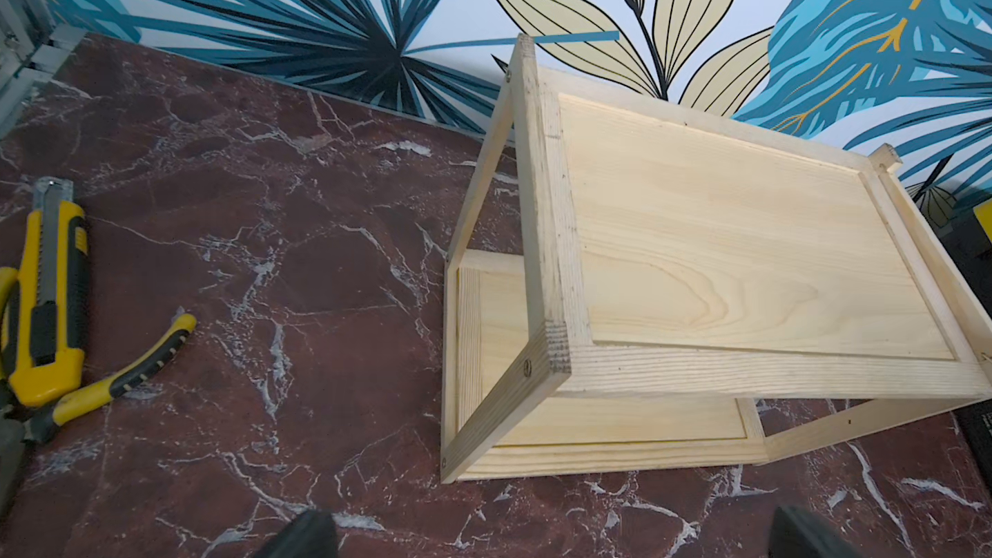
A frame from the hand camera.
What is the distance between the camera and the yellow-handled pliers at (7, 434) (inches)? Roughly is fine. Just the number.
10
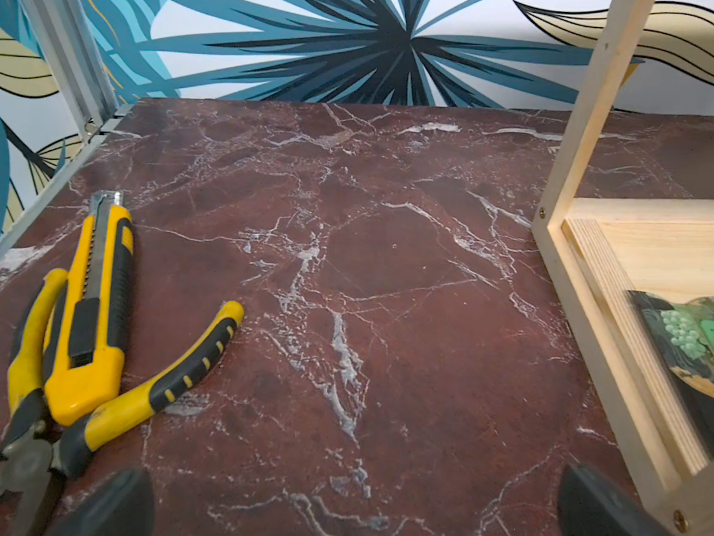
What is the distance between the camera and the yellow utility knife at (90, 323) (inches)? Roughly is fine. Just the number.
8
